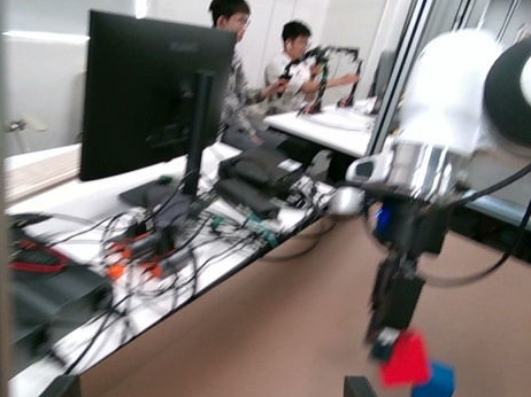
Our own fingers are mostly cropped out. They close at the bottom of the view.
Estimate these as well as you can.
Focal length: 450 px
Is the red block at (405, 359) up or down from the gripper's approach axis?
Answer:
Down
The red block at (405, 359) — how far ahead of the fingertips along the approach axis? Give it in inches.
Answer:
11.9 inches
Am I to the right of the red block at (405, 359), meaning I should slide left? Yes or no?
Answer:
No
